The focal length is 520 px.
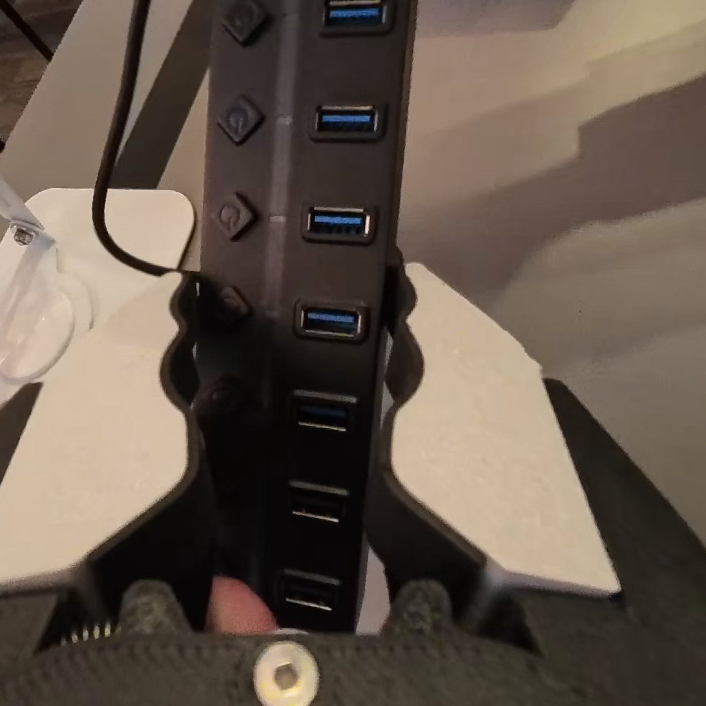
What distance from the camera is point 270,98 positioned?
11.3 centimetres

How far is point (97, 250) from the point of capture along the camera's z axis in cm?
32.3

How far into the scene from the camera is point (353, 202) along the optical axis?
11.4cm

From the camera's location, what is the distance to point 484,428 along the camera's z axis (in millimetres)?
85

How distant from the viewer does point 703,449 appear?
213 mm

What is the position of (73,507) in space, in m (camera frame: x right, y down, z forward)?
(-0.038, 0.020, 0.066)

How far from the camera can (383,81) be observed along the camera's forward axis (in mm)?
109

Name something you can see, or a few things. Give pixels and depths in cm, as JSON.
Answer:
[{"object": "long black plastic USB hub", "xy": [308, 166], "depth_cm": 11.4}]

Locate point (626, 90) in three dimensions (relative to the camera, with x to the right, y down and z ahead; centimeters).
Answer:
(13.2, -13.3, 26.9)

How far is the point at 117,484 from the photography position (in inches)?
2.75

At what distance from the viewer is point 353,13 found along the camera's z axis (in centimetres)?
10.8
